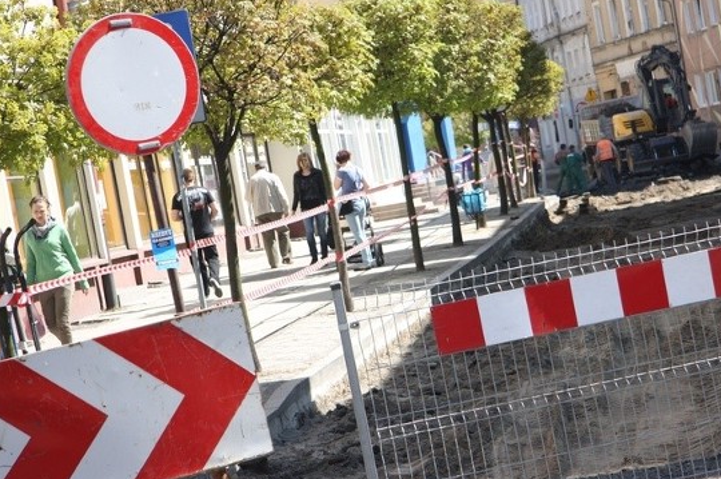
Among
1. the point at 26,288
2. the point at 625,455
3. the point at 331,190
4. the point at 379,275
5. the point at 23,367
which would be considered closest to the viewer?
the point at 23,367

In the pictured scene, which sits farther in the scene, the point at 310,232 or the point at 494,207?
the point at 494,207

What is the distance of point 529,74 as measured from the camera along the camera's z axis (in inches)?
2006

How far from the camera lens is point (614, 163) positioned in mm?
54010

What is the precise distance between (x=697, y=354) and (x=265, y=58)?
7.10 meters

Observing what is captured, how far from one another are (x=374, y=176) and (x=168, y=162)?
24.5m

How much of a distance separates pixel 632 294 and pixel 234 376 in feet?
6.18

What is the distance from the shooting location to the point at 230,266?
1594cm

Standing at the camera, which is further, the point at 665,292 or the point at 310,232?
the point at 310,232

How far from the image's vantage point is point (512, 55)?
133ft

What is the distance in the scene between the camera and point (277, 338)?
17.9m

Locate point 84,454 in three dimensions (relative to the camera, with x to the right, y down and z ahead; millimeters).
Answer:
(-1067, 832, 7284)

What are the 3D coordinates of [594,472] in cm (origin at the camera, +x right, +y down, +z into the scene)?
(110, 110, 884)

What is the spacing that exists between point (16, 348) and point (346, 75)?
4.49 meters

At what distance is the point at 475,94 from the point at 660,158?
66.9 ft

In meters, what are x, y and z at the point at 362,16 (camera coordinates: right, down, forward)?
(0.03, -2.91, 24.51)

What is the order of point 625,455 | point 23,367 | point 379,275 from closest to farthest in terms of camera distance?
point 23,367, point 625,455, point 379,275

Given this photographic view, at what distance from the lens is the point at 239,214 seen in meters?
40.2

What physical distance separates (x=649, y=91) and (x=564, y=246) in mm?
25270

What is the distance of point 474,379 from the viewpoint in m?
12.3

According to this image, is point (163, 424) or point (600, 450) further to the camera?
point (600, 450)

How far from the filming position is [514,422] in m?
10.1

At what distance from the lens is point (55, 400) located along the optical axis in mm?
7257
